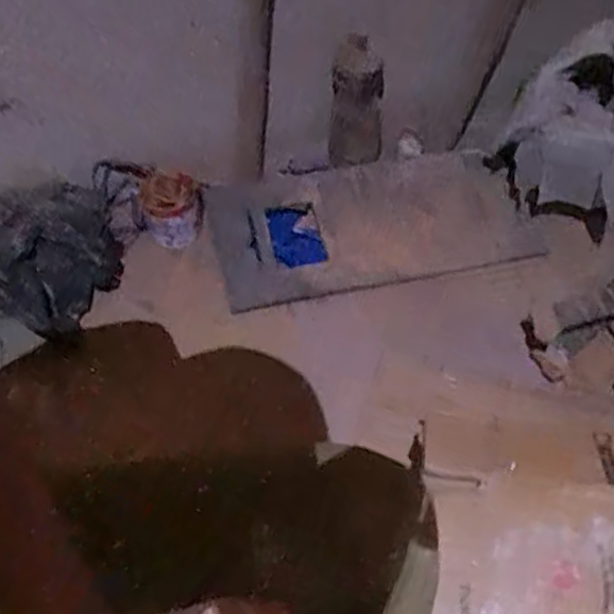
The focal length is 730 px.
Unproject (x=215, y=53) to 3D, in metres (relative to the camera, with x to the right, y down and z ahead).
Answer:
(-0.167, -0.462, 1.340)

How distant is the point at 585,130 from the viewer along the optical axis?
3.969 feet

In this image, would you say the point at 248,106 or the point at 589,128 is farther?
the point at 248,106

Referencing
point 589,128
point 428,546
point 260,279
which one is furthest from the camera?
point 260,279

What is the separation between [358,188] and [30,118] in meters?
0.616

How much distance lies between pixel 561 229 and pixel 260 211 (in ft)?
1.856

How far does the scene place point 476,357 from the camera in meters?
1.272

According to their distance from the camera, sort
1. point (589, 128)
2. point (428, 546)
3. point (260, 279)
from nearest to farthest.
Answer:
1. point (428, 546)
2. point (589, 128)
3. point (260, 279)

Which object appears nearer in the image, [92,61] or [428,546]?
[428,546]

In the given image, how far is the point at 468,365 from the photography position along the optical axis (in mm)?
1277

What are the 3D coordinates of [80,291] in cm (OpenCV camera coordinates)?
(-39.7, -2.7, 128.4)

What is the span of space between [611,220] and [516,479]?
0.833 m

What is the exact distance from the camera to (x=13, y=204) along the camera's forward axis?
4.237ft

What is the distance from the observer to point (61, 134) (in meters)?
1.364

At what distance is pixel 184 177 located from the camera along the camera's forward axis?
1387mm

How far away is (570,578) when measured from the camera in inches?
23.61

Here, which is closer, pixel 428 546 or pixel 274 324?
pixel 428 546

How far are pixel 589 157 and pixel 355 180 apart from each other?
42.8 cm

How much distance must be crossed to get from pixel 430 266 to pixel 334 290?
188 mm

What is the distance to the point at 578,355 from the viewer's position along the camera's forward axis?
3.936 feet

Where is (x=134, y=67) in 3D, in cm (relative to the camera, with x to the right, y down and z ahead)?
(-32.1, -44.5, 136.9)

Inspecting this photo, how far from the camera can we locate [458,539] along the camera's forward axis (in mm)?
624

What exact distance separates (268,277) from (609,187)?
0.638 metres
